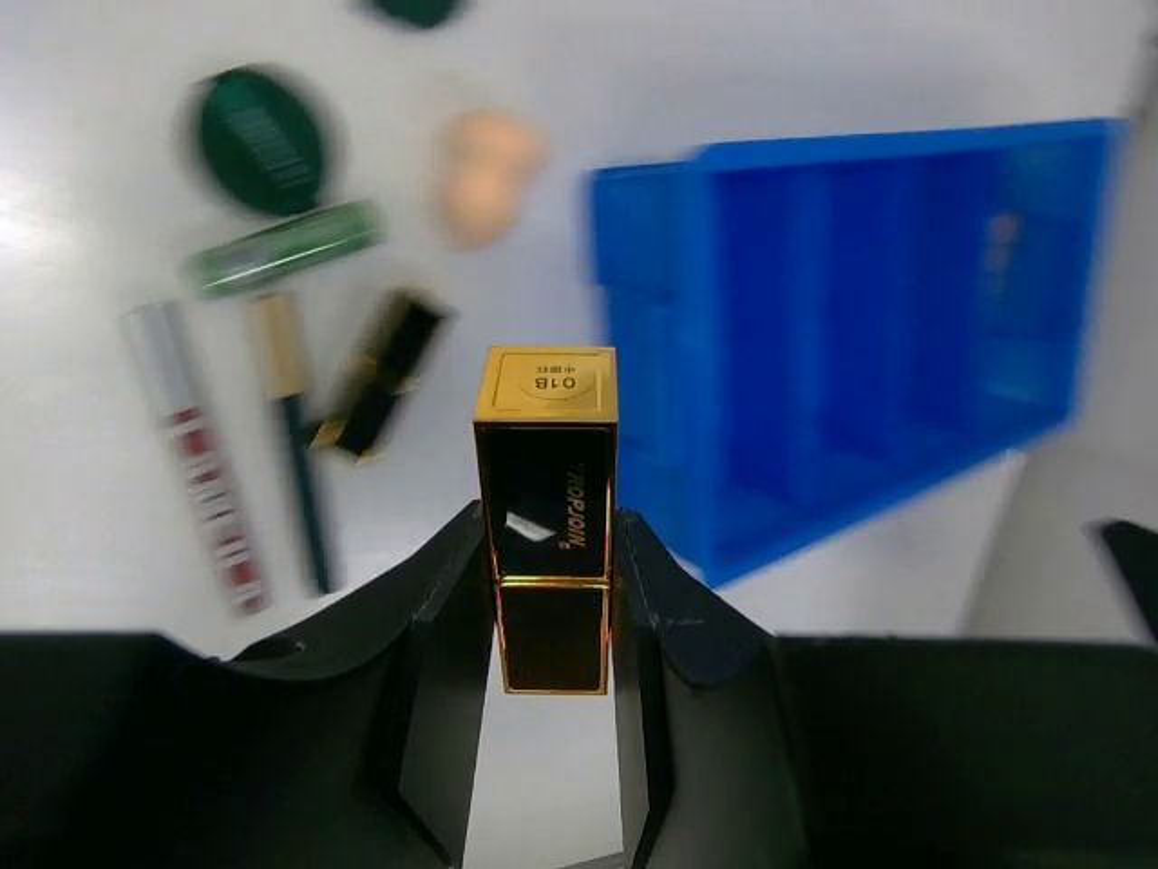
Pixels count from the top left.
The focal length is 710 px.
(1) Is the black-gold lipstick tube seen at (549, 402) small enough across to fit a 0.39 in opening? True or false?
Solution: false
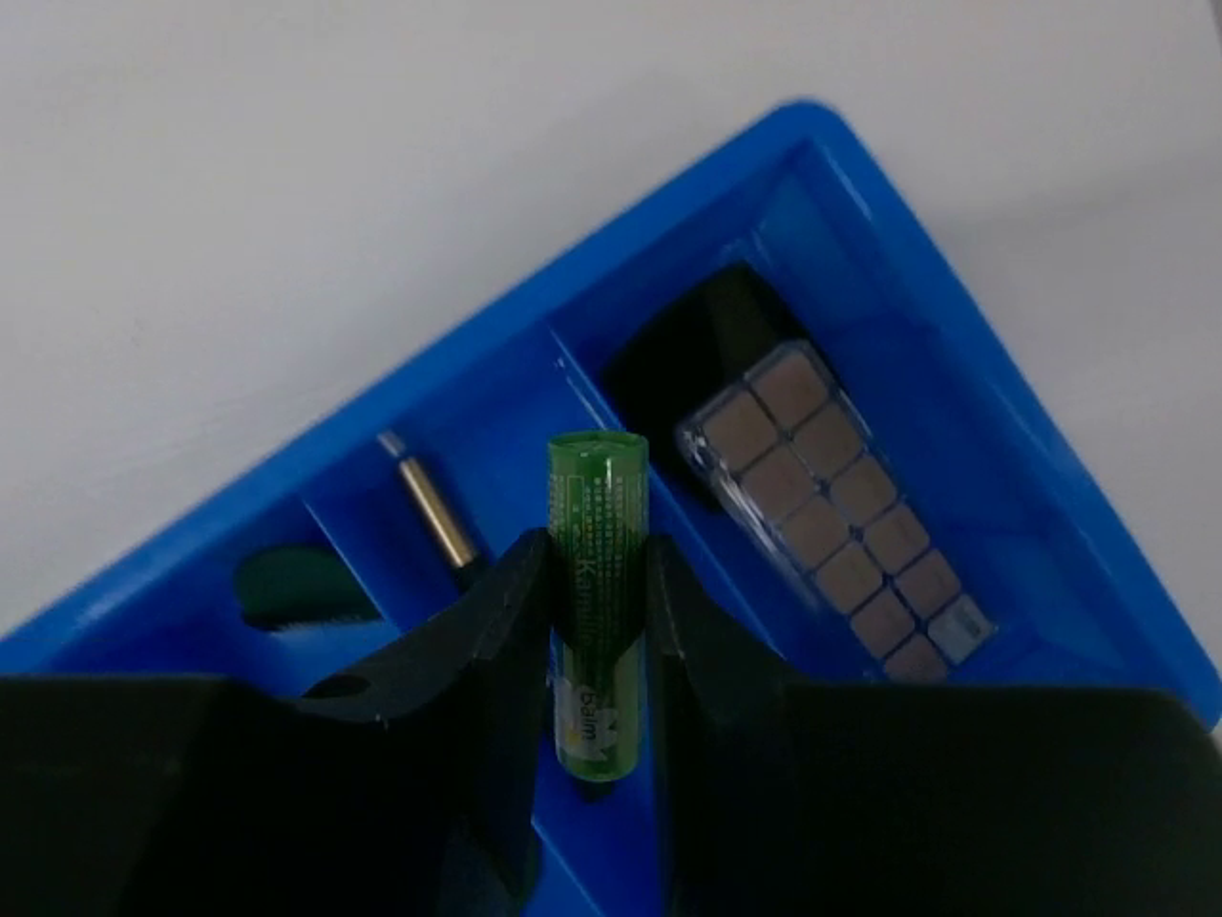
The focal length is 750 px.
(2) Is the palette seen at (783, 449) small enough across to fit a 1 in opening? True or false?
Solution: false
